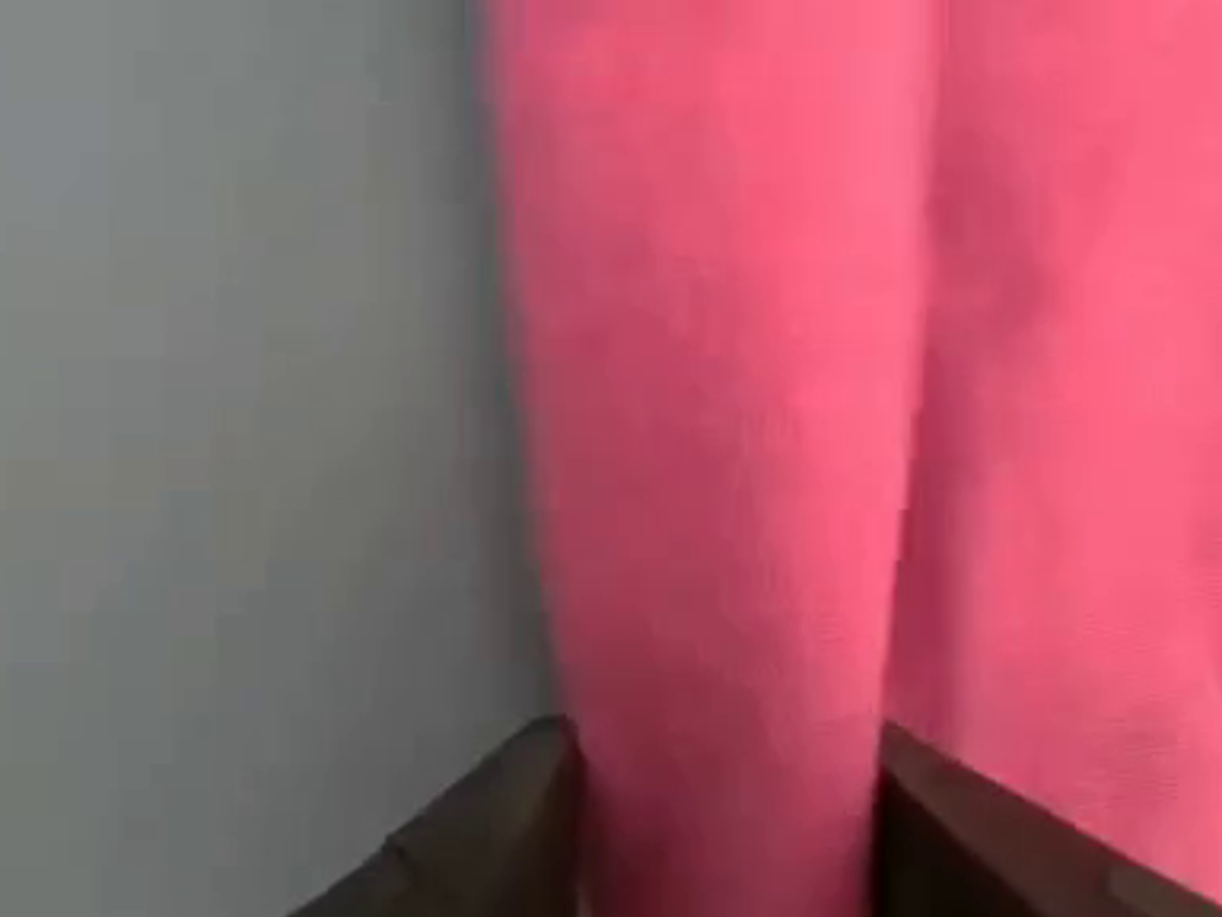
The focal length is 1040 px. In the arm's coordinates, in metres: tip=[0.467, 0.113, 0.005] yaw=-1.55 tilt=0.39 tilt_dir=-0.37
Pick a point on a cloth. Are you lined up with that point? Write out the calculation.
Cloth: at (953, 291)
Spot straight below the gripper: (721, 753)
Offset right in the picture ≈ 0.030 m
Offset up in the picture ≈ 0.052 m
Picture right, in the arm's axes = (cos(yaw), sin(yaw)) = (cos(-1.55), sin(-1.55)) = (0.021, -1.000)
Picture up, in the arm's axes = (-sin(yaw), cos(yaw)) = (1.000, 0.021)
Move = offset right * picture right + offset up * picture up = 0.030 * (0.021, -1.000) + 0.052 * (1.000, 0.021) = (0.053, -0.029) m
New position = tip + move = (0.467, 0.113) + (0.053, -0.029) = (0.520, 0.084) m
Length of the move = sqrt(0.053^2 + (-0.029)^2) = 0.060 m
Lined up (within 0.02 m)? 0.060 >= 0.02, so no
